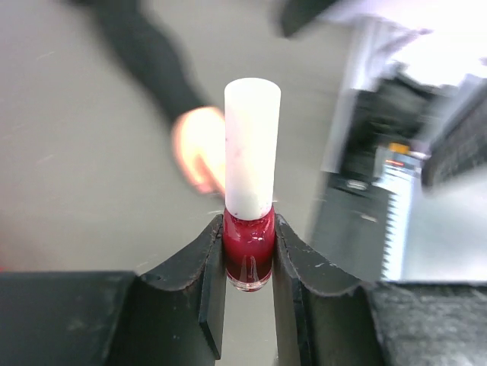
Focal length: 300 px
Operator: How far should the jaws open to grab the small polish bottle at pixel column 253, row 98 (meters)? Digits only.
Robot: 0.015
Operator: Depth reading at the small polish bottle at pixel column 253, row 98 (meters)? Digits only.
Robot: 0.073
